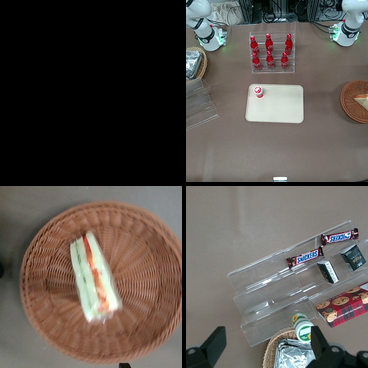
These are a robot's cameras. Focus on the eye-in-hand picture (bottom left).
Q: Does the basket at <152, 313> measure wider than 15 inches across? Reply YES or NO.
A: NO
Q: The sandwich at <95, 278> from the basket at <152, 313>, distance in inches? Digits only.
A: 6.2
